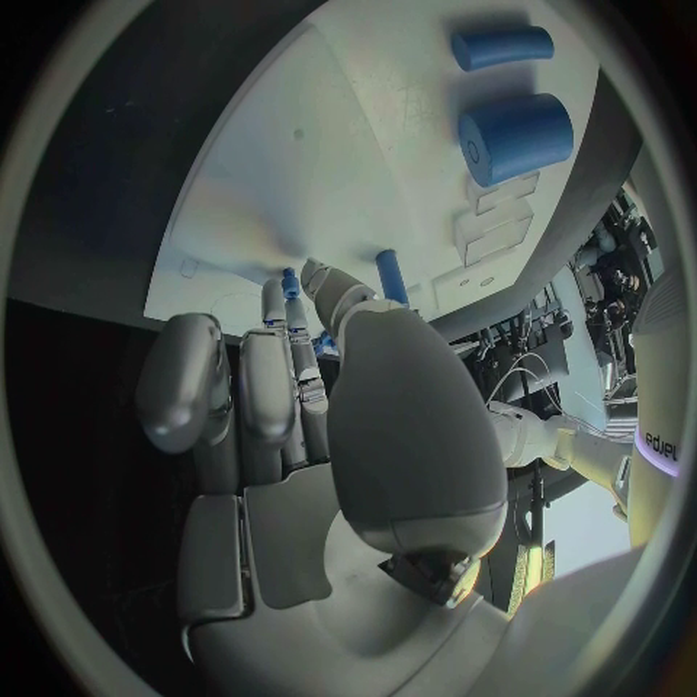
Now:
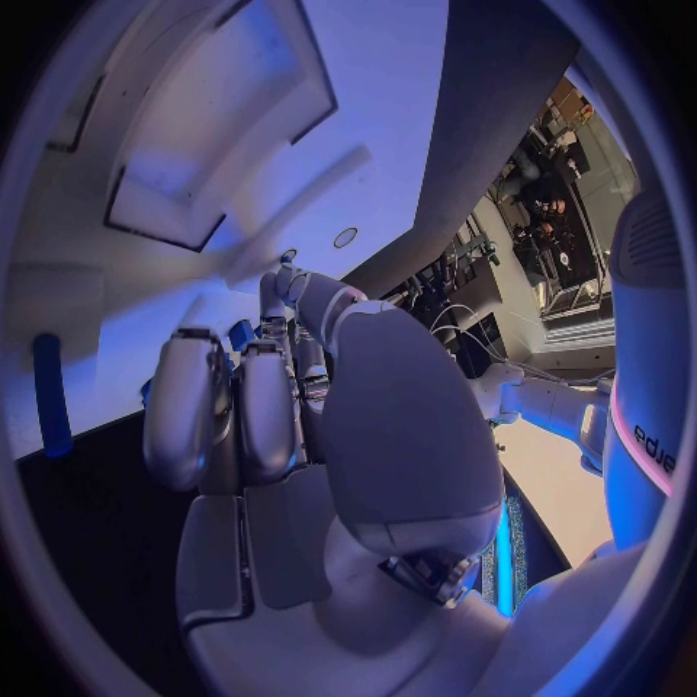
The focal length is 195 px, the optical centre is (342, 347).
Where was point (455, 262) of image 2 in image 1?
[529, 323]
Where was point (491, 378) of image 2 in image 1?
[550, 422]
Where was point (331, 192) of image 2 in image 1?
[495, 259]
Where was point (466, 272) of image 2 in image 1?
[538, 335]
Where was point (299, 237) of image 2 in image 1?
[473, 275]
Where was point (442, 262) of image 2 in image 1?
[519, 319]
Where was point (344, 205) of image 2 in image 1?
[495, 266]
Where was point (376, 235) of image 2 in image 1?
[495, 285]
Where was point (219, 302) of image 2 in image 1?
[421, 292]
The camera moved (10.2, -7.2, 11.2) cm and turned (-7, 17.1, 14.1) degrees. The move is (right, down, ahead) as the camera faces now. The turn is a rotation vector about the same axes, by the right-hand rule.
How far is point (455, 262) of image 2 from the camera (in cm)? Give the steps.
Same point in image 1: (529, 323)
Lens distortion: too large to triangulate
Depth: about 119.3 cm
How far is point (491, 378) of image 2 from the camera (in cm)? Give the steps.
Same point in image 1: (550, 422)
Lens distortion: too large to triangulate
Depth: about 37.5 cm
